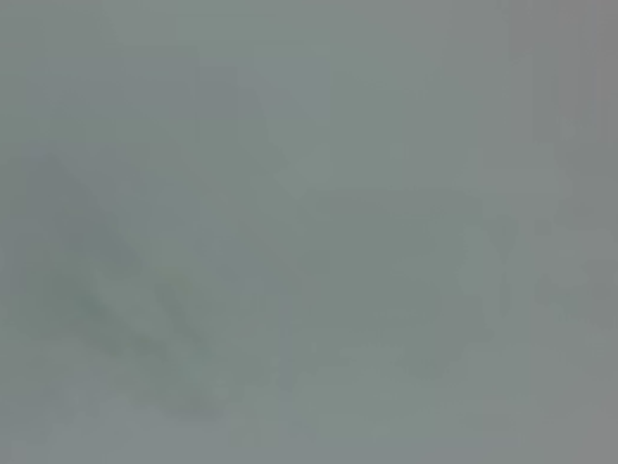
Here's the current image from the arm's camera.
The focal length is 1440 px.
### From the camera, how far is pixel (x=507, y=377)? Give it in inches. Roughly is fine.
13

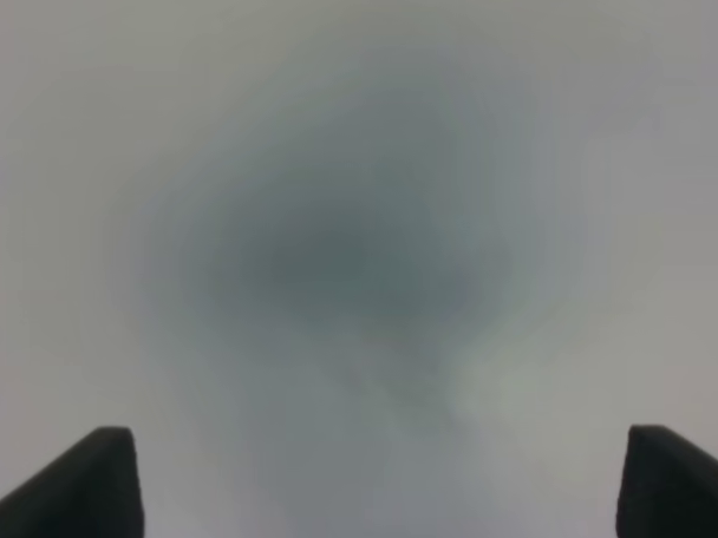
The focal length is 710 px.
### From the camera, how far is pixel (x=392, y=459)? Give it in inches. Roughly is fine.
13

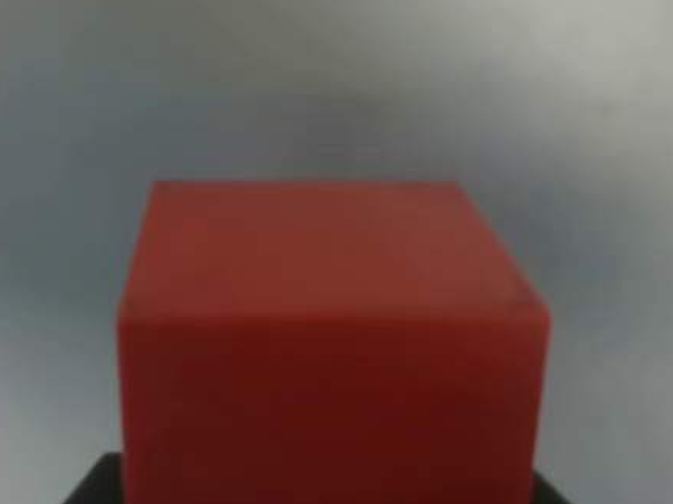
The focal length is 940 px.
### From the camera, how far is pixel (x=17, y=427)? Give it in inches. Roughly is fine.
7

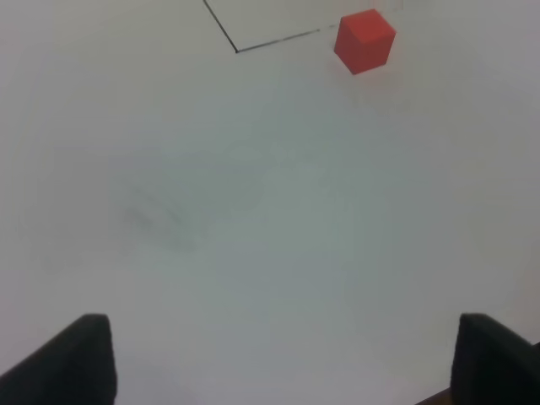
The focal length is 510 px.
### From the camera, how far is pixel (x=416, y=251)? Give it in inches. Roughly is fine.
12

